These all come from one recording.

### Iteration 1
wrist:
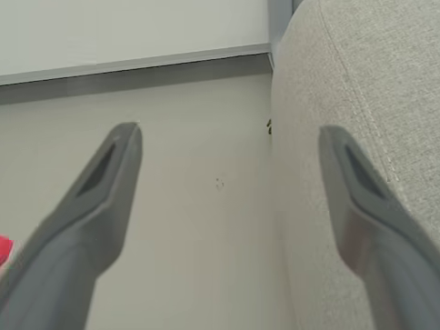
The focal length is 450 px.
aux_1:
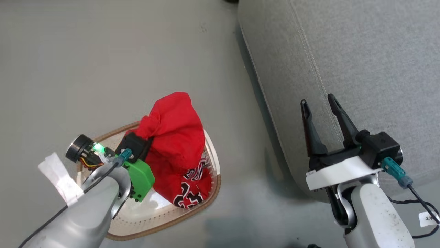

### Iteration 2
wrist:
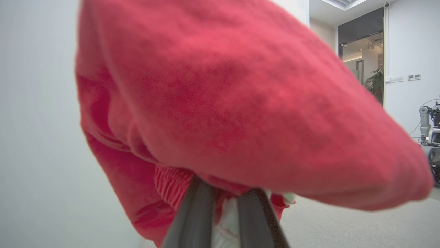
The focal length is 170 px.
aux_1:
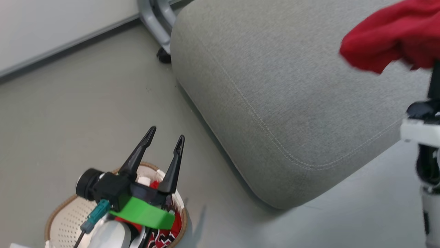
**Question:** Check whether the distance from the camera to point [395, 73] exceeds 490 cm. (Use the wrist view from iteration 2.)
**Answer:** nope

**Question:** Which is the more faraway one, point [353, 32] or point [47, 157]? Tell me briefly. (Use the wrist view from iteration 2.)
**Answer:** point [353, 32]

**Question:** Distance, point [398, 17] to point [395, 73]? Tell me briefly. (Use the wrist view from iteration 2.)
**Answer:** Roughly 98.1 cm.

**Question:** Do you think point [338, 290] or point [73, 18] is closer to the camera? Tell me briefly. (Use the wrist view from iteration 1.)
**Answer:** I'd say point [338, 290].

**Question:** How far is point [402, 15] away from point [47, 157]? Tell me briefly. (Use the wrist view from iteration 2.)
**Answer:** Around 481.1 cm, point to point.

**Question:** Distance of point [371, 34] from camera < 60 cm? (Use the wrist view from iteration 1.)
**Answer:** yep

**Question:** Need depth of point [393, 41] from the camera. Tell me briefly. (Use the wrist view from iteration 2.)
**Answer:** 286.6 cm.

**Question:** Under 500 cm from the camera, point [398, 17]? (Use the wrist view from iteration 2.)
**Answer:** yep

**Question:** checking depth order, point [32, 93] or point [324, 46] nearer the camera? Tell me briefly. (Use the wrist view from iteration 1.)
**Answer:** Point [324, 46], by the look of it.

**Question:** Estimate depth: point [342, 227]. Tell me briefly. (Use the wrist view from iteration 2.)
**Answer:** The camera is 47.2 cm from point [342, 227].

